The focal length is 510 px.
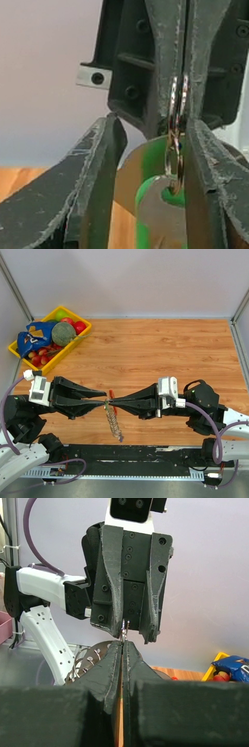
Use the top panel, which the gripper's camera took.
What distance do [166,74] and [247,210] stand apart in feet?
0.31

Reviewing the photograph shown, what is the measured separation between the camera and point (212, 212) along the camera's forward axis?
8.7cm

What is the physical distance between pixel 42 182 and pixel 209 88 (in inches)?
5.52

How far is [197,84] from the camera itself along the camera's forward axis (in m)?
0.17

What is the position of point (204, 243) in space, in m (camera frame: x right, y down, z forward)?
(0.014, 0.020, 0.089)

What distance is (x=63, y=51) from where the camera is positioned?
0.87 meters

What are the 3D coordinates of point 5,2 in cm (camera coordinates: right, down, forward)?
(-19.5, -20.0, 83.7)

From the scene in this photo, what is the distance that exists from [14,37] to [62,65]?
9.3 centimetres

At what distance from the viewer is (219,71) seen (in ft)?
0.74

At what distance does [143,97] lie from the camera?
221mm

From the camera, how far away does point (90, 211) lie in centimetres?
8.9

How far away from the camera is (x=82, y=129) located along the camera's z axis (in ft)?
3.10

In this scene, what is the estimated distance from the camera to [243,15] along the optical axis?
235 mm

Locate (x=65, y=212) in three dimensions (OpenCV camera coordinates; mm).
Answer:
(-9, 14, 85)

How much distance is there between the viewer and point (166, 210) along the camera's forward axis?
15.2cm
